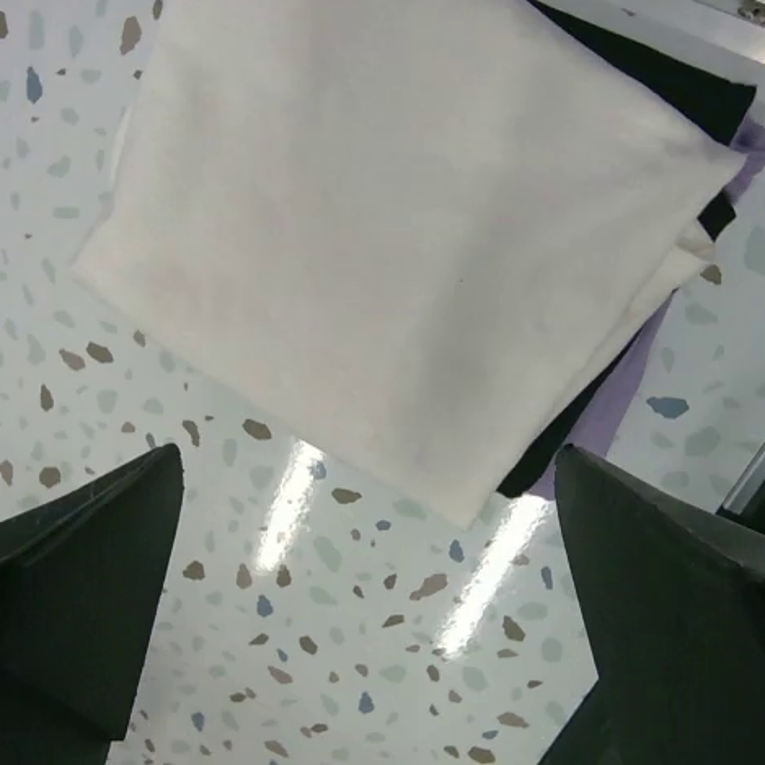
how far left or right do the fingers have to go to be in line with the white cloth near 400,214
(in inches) For the white cloth near 400,214: 0.6 in right.
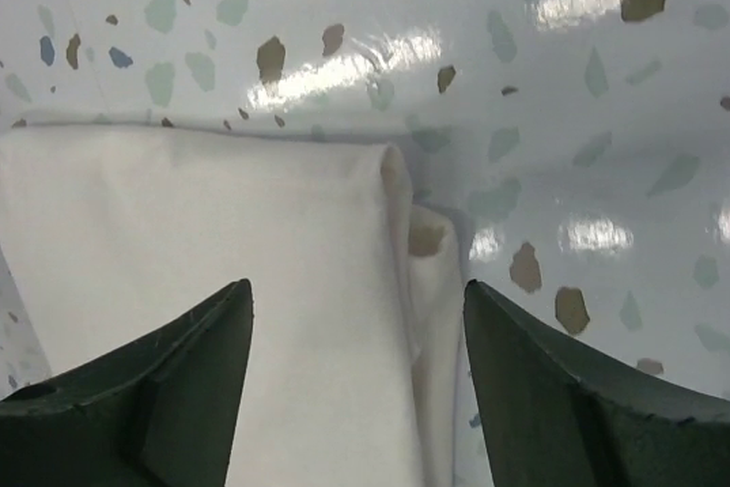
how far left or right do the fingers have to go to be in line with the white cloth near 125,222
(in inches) For the white cloth near 125,222: 4.8 in left.
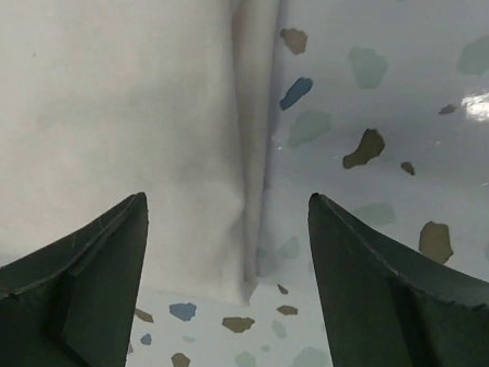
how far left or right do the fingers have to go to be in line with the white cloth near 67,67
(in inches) For the white cloth near 67,67: 2.9 in left.
